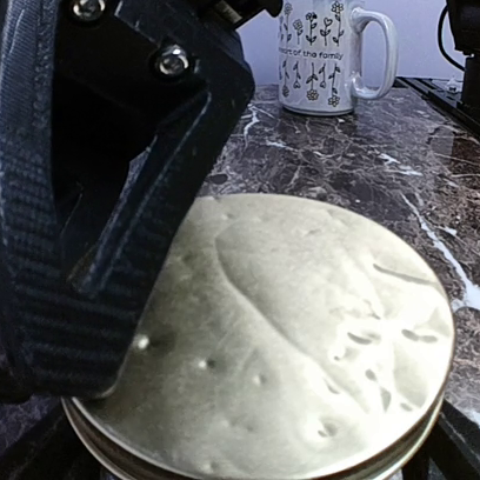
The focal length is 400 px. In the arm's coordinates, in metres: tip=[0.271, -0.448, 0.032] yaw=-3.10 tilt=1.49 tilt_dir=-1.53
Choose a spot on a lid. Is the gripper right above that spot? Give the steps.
Lid: pixel (291, 351)
Spot straight below the gripper: (250, 413)
Gap right in the image ≈ 0.008 m
Gap up in the image ≈ -0.009 m, ignoring height (the point only appears above the landing spot because of the viewpoint)
Image right, in the arm's axes = (cos(yaw), sin(yaw)) = (cos(-3.10), sin(-3.10)) = (-0.999, -0.042)
Image up, in the arm's axes = (-sin(yaw), cos(yaw)) = (0.042, -0.999)
Move = gap right × image right + gap up × image up = 0.008 × (-0.999, -0.042) + (-0.009) × (0.042, -0.999) = (-0.008, 0.009) m
Goal = tip + move = (0.271, -0.448) + (-0.008, 0.009) = (0.263, -0.439) m
Distance to move = √((-0.008)² + 0.009²) = 0.012 m
Lined up (within 0.02 m)? 0.012 < 0.02, so yes
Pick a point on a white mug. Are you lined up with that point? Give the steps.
White mug: pixel (322, 30)
Spot straight below the gripper: (250, 413)
Gap right in the image ≈ 0.075 m
Gap up in the image ≈ 0.324 m
Image right, in the arm's axes = (cos(yaw), sin(yaw)) = (cos(-3.10), sin(-3.10)) = (-0.999, -0.042)
Image up, in the arm's axes = (-sin(yaw), cos(yaw)) = (0.042, -0.999)
Move = gap right × image right + gap up × image up = 0.075 × (-0.999, -0.042) + 0.324 × (0.042, -0.999) = (-0.061, -0.327) m
Goal = tip + move = (0.271, -0.448) + (-0.061, -0.327) = (0.210, -0.775) m
Distance to move = √((-0.061)² + (-0.327)²) = 0.333 m
Lined up (within 0.02 m)? 0.333 ≥ 0.02, so no
